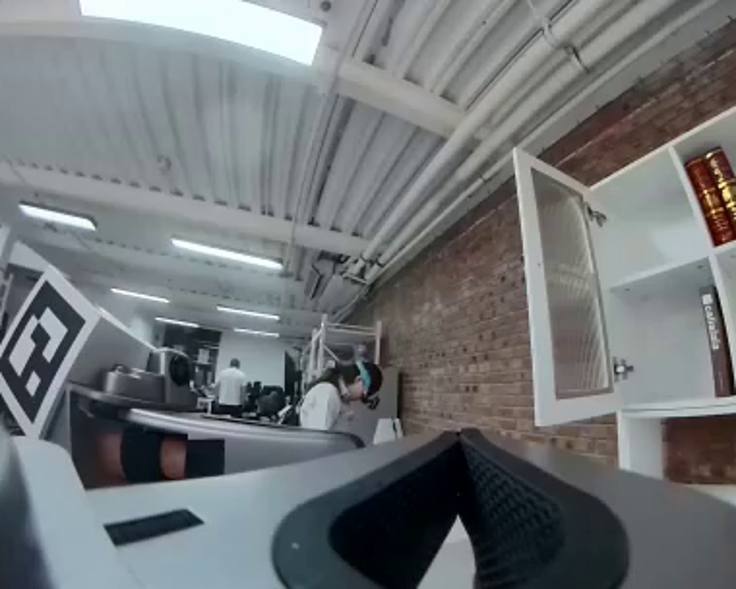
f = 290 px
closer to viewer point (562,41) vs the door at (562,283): The door at (562,283)
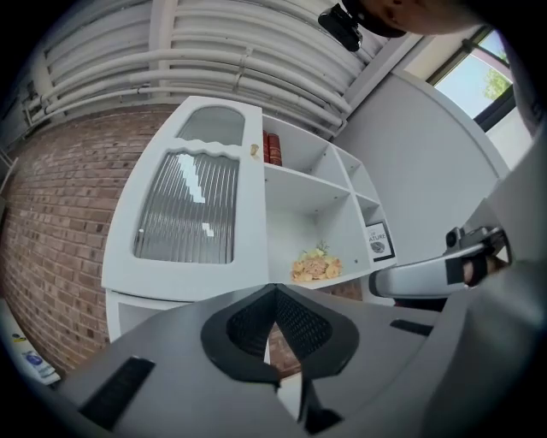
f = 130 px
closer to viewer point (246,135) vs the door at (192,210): The door at (192,210)
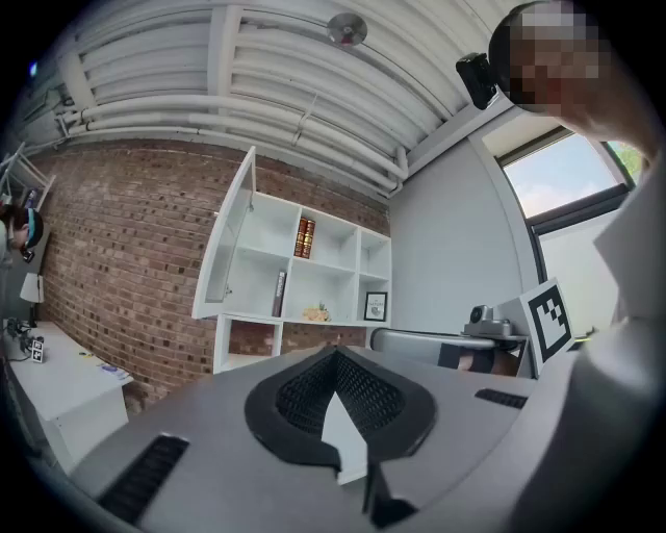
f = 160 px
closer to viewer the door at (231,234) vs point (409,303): The door at (231,234)
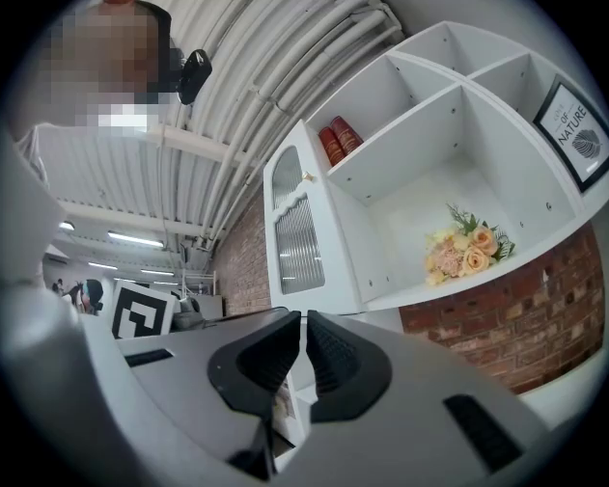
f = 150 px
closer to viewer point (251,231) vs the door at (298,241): The door at (298,241)
